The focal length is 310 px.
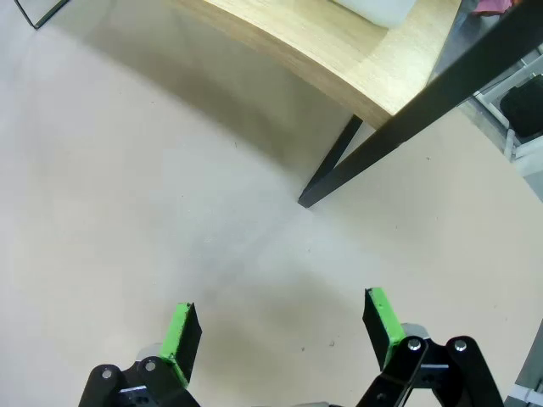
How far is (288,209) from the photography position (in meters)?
0.248

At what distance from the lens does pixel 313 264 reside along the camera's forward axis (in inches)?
9.49

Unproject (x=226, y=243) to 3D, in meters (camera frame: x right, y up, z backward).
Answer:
(-0.031, -0.025, -0.245)

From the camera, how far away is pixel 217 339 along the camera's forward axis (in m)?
0.234

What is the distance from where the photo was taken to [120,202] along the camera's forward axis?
25.2 cm

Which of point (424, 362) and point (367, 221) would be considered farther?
point (367, 221)

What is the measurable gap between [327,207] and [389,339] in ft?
0.530

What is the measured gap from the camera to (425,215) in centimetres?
24.4

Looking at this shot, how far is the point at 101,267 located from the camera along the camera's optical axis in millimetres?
244

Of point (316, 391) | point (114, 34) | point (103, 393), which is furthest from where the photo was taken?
point (114, 34)

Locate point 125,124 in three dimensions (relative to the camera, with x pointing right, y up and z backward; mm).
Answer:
(-132, 83, -263)

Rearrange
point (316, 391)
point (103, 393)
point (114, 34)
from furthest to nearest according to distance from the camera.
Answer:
point (114, 34), point (316, 391), point (103, 393)

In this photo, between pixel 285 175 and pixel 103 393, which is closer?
pixel 103 393

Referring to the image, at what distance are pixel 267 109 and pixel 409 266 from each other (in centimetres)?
18.2

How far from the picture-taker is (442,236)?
24.1 cm

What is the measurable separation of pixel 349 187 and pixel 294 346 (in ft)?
0.450

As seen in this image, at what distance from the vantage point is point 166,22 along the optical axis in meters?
0.280

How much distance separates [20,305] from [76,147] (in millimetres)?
176

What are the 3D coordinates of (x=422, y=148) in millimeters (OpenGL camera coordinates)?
(142, 58, -252)

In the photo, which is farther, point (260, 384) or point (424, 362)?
point (260, 384)

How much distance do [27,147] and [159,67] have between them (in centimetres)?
17.3

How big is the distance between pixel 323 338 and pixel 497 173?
233 millimetres

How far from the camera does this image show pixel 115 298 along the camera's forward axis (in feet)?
0.786
